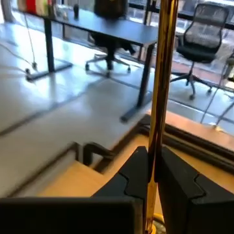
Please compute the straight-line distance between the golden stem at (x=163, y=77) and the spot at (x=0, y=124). about 2.2 meters
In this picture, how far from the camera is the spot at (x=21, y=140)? about 1.8 meters
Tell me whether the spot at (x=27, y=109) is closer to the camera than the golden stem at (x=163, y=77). no
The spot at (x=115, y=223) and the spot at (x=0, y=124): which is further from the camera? the spot at (x=0, y=124)
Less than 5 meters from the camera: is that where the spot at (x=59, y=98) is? yes
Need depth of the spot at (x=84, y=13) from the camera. about 2.5 meters
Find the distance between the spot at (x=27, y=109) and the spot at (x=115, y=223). about 2.3 meters
